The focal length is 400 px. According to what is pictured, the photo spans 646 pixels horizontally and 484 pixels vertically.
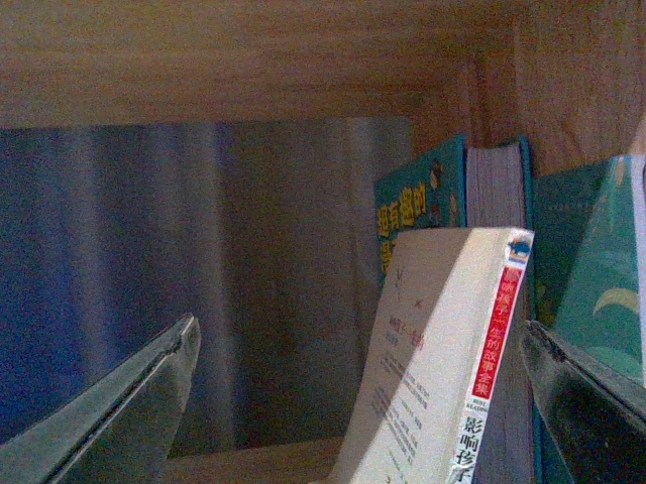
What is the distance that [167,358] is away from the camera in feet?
0.275

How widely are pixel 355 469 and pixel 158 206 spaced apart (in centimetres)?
37.0

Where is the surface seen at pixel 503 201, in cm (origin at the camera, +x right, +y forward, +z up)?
(10.8, 24.0, 2.8)

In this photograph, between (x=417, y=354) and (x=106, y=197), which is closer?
(x=417, y=354)

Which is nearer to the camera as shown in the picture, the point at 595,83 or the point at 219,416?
the point at 595,83

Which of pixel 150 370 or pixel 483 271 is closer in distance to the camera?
pixel 150 370

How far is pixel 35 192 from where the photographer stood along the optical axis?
473 mm

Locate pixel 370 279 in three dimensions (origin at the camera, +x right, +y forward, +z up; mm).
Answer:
(64, 533, -42)

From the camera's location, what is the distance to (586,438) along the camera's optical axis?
0.079 meters

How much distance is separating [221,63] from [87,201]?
0.972 ft

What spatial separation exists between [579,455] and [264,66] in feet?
0.970

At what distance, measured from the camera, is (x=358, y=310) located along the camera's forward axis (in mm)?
533

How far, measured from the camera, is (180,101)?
0.353 meters

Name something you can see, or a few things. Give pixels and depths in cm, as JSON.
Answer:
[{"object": "teal-edged book", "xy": [497, 187], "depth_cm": 23.9}]

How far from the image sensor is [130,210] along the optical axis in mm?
488

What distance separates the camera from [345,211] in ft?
1.723

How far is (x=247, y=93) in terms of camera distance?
13.65 inches

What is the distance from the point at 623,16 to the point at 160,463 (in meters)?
0.244
